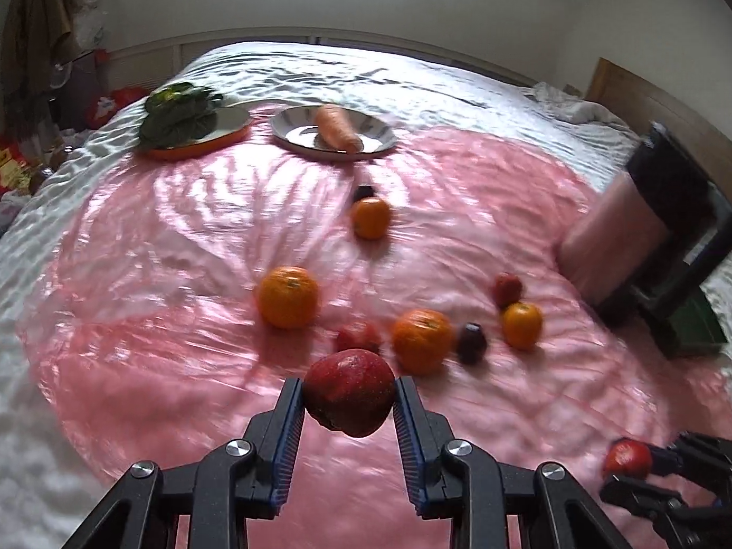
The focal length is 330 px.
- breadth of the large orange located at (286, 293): 4cm
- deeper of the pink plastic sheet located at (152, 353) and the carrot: the carrot
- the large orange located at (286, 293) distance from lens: 22cm
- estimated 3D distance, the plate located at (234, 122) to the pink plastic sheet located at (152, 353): 37cm
